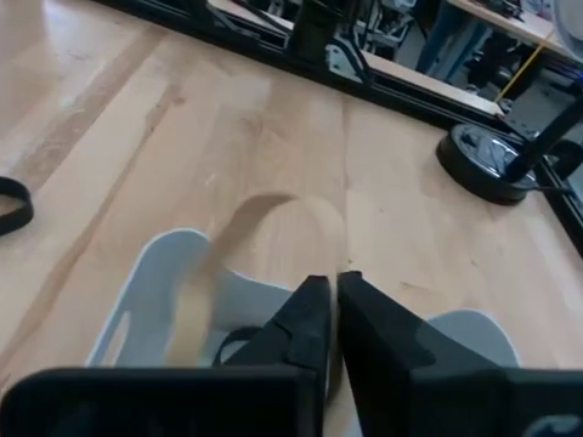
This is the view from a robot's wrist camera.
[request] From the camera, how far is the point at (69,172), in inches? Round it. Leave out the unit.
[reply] 11
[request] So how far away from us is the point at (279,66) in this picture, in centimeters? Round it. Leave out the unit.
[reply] 50
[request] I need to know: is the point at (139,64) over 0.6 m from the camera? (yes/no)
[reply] No.
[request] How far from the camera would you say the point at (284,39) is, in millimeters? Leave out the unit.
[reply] 521
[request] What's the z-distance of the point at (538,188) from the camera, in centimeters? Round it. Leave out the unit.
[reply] 49
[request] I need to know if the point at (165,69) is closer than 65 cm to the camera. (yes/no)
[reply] Yes.
